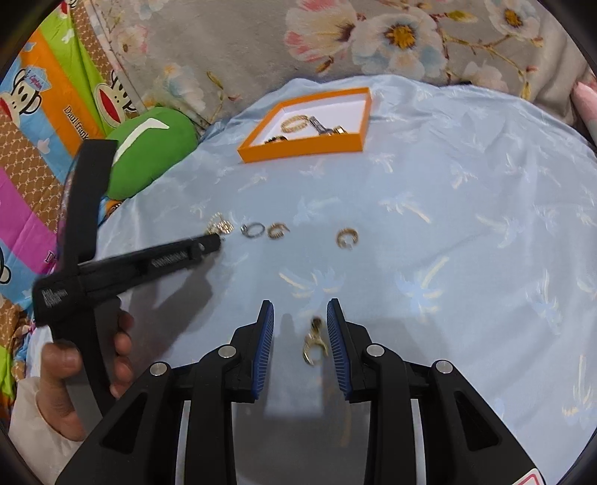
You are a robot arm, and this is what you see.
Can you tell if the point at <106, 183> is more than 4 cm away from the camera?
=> Yes.
